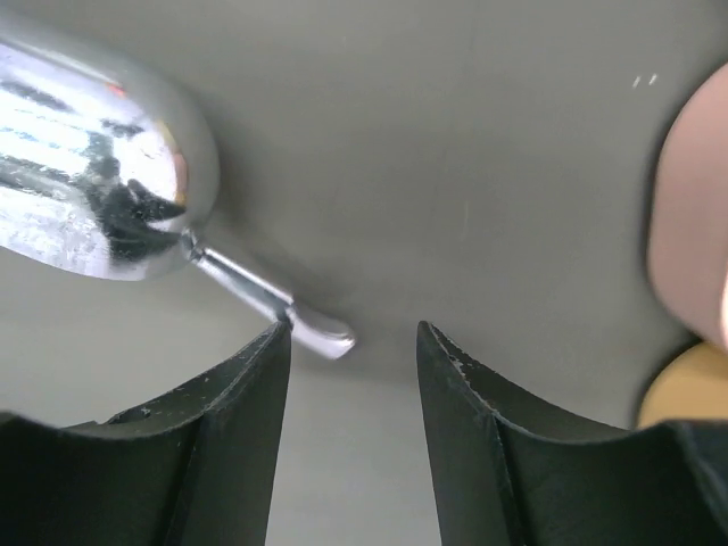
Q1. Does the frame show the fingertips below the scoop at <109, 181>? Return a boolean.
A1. true

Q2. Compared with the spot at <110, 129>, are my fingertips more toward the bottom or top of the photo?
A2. bottom

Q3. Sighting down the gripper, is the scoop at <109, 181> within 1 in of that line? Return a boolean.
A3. false

